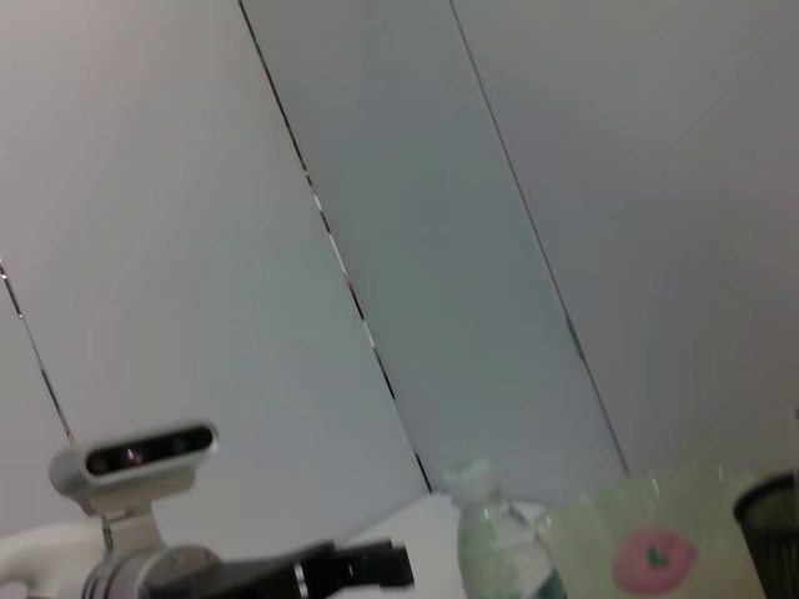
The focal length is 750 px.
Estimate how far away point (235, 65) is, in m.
1.048
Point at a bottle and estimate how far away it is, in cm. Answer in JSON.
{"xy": [493, 547], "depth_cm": 46.6}
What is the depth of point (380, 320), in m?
1.041
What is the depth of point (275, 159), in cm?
105.4
